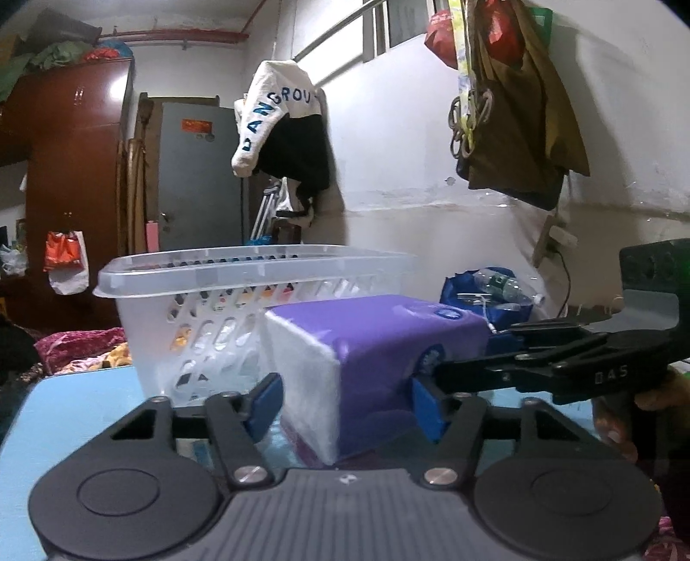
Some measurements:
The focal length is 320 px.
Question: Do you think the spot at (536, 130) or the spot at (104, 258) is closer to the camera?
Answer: spot at (536, 130)

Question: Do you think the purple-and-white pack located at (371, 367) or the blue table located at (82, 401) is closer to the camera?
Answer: purple-and-white pack

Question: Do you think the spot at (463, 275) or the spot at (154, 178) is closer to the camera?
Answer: spot at (463, 275)

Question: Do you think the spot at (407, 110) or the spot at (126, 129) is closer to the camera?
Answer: spot at (407, 110)

